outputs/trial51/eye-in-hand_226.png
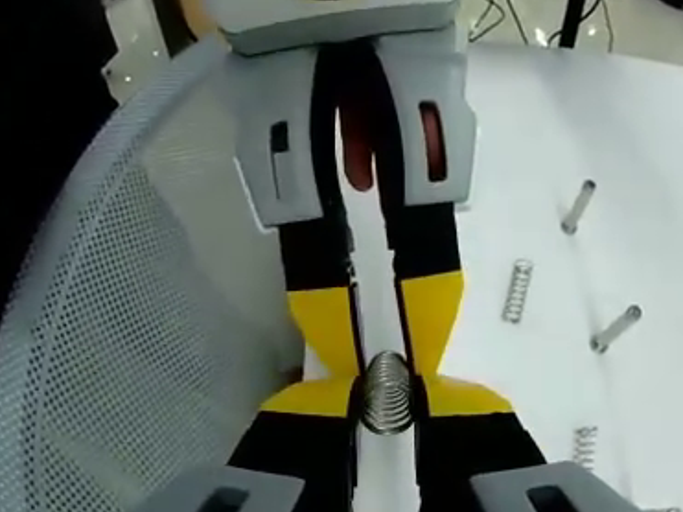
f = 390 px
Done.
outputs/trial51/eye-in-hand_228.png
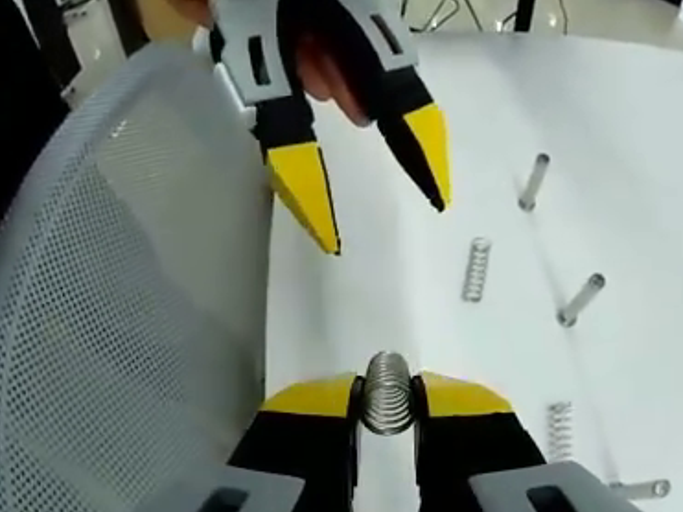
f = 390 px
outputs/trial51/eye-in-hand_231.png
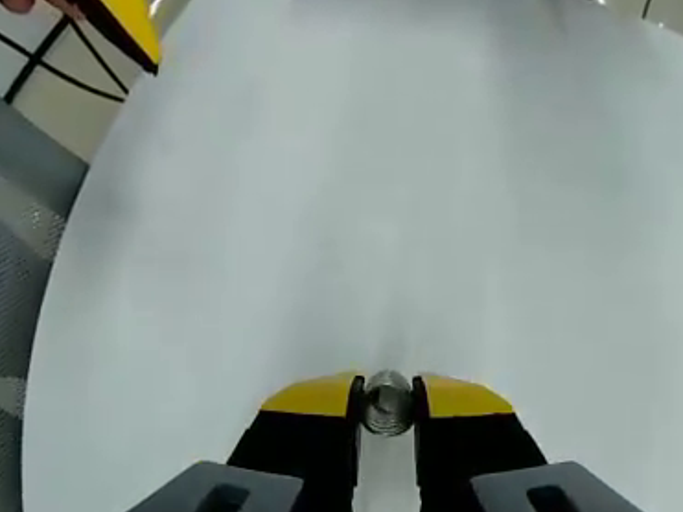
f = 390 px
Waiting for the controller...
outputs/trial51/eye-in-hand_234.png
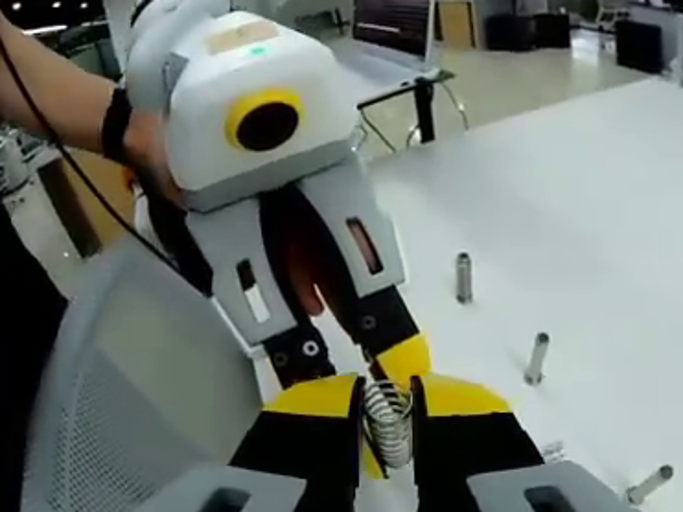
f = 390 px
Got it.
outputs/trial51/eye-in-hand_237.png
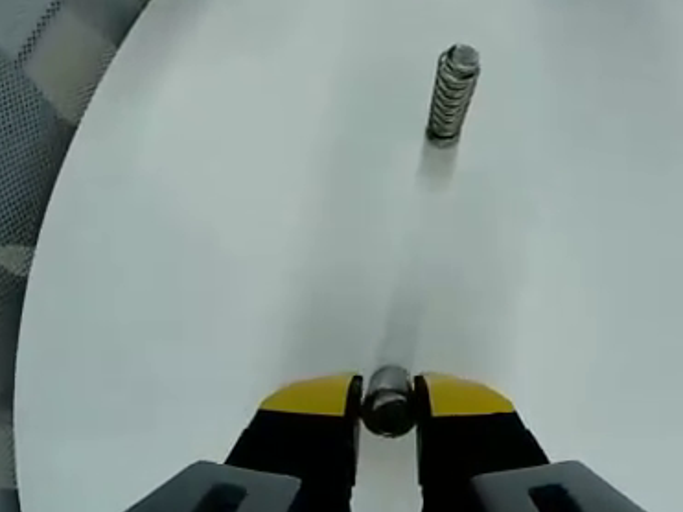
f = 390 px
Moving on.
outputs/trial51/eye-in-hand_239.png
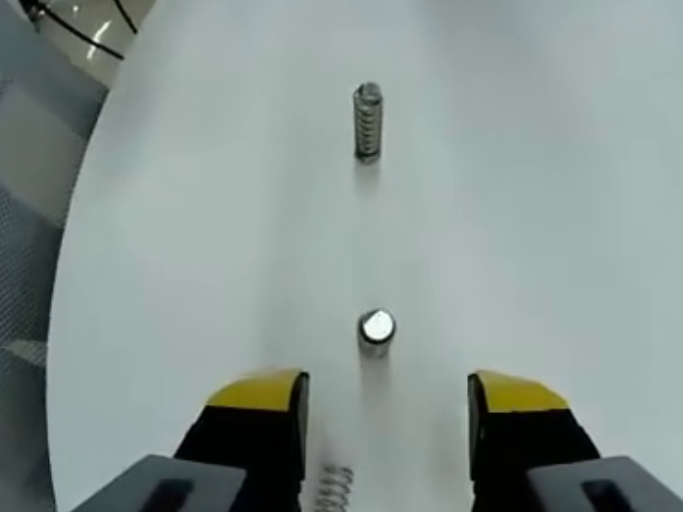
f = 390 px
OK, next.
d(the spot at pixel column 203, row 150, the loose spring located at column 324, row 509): 23 cm
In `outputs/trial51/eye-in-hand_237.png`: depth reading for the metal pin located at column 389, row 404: 10 cm
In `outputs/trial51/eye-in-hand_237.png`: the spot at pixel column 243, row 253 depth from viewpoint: 17 cm
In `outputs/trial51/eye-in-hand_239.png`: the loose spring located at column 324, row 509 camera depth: 17 cm
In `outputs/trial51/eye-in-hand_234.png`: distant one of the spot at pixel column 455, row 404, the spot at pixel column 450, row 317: The spot at pixel column 450, row 317
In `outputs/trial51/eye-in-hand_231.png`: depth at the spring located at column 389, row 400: 11 cm
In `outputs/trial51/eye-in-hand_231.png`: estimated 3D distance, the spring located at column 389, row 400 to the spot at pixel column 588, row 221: 17 cm
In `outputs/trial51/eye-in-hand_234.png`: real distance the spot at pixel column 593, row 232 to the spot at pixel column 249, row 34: 45 cm
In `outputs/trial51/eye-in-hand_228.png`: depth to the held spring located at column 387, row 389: 12 cm
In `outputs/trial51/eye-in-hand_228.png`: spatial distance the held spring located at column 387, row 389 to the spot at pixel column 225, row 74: 14 cm
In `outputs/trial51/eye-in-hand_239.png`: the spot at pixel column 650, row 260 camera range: 20 cm
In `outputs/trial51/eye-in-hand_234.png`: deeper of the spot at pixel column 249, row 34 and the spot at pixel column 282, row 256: The spot at pixel column 282, row 256
